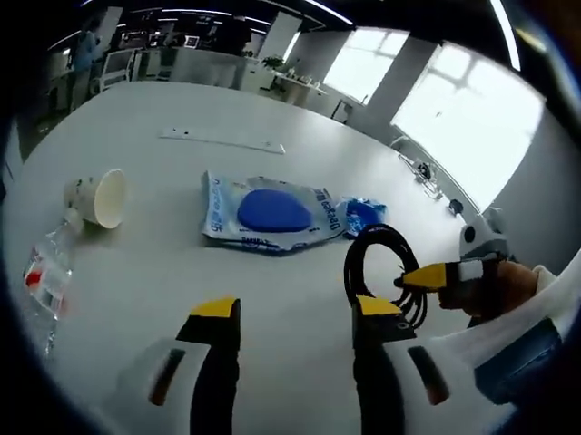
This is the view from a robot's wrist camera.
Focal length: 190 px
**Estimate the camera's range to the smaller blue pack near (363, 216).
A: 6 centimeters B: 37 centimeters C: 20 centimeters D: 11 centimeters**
B

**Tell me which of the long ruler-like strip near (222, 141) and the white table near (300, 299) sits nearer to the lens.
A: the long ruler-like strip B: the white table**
B

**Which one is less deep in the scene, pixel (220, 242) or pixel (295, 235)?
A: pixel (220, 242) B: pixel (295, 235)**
A

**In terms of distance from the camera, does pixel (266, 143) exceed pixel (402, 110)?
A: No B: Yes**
A

